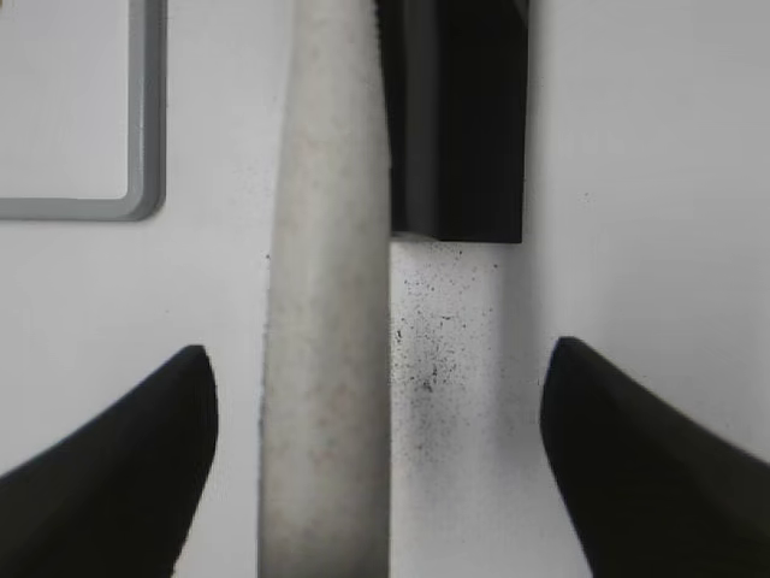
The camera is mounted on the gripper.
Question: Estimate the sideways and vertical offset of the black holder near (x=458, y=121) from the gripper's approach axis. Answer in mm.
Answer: Move the gripper 30 mm right and 33 mm up.

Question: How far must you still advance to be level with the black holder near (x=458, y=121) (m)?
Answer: About 0.115 m, forward only.

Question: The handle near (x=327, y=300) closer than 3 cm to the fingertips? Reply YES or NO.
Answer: NO

